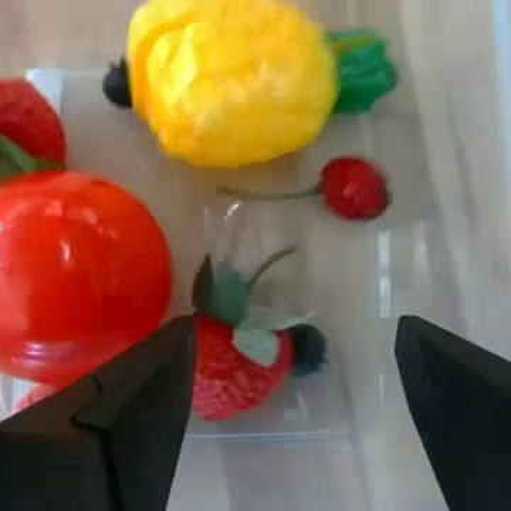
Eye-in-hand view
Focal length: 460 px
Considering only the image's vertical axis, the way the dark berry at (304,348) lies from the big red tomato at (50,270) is down.
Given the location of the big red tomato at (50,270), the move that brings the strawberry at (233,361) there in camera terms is 1.5 inches to the left, 1.0 inches up and 1.1 inches back.
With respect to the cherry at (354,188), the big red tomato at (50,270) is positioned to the left in the frame.
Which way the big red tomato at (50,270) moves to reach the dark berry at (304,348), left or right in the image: right.
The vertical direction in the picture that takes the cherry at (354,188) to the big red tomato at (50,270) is down.
